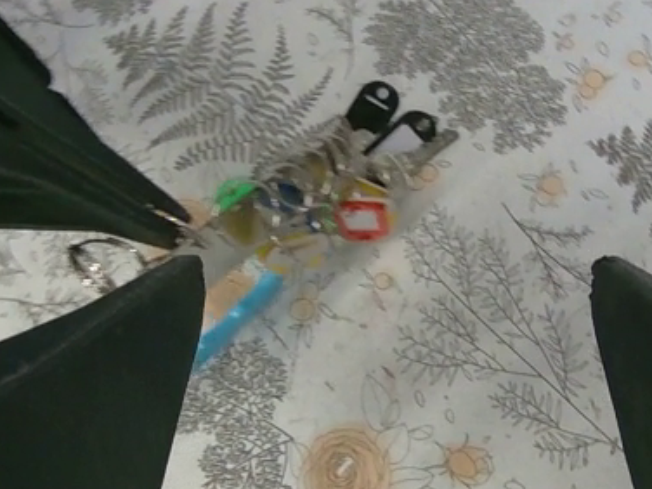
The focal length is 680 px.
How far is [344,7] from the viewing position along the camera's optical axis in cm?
37.0

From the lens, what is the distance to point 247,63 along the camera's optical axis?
378mm

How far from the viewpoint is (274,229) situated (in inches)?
9.38

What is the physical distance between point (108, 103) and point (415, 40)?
17.9cm

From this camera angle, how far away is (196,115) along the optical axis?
0.38 m

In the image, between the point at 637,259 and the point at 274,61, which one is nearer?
the point at 637,259

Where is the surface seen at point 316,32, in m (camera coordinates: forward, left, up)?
(0.371, 0.005, 0.118)

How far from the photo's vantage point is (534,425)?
0.29 meters

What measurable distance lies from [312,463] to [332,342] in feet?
0.18

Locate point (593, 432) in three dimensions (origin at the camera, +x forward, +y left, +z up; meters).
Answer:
(0.286, -0.115, -0.080)

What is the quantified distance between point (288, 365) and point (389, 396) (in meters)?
0.05

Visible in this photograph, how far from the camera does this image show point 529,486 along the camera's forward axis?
289 millimetres

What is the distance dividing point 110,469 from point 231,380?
0.754 ft

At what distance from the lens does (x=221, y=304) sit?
0.34 metres

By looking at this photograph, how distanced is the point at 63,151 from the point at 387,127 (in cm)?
18.5

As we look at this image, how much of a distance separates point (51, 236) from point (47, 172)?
8.03 inches

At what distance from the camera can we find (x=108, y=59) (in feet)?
1.33

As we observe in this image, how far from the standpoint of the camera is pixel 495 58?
0.34 m

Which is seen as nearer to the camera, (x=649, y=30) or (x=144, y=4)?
(x=649, y=30)

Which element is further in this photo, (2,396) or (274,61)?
(274,61)

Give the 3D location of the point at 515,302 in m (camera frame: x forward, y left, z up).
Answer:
(0.307, -0.087, -0.027)

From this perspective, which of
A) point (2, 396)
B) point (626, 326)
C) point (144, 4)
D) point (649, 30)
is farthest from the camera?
point (144, 4)

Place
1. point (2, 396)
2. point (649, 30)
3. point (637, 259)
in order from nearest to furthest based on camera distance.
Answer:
point (2, 396) → point (637, 259) → point (649, 30)
